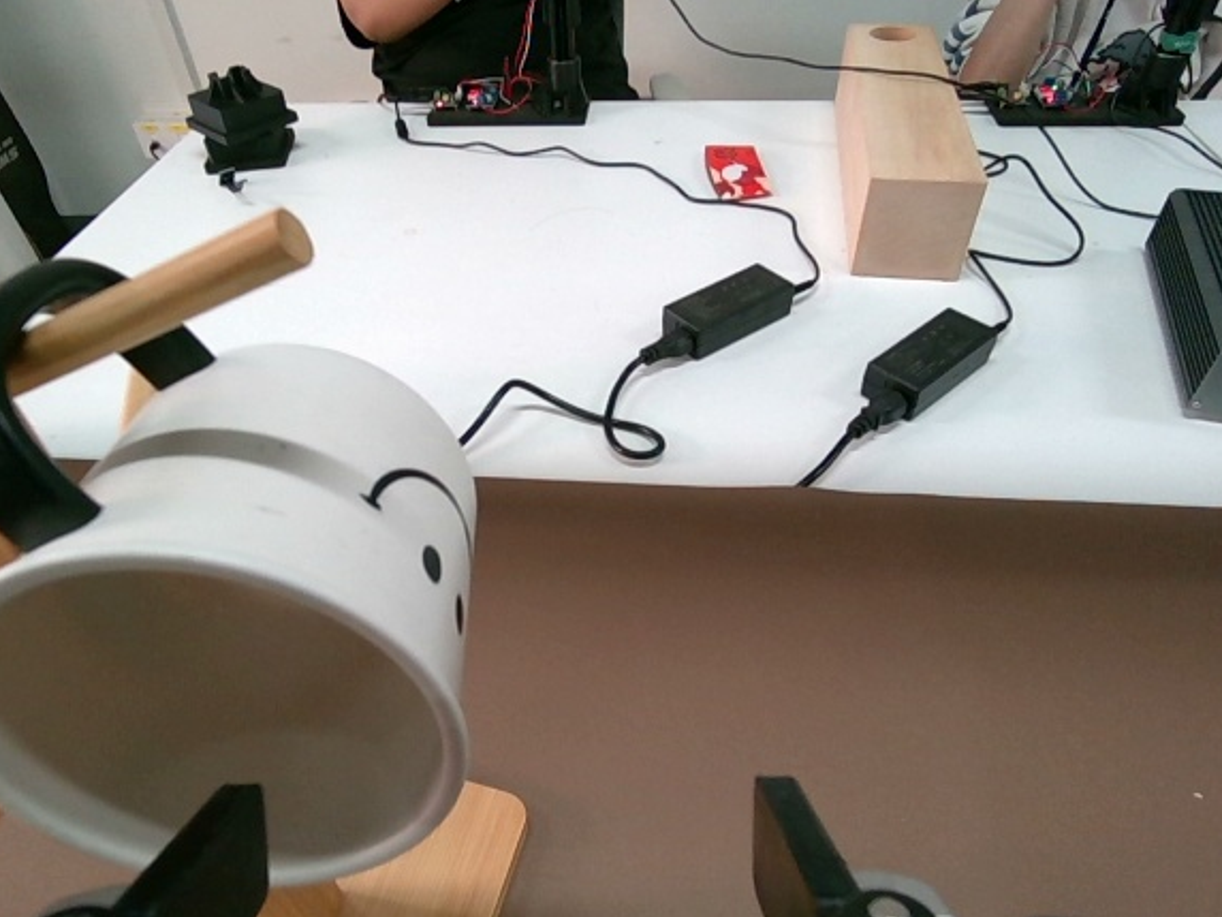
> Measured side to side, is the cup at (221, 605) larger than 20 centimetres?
no
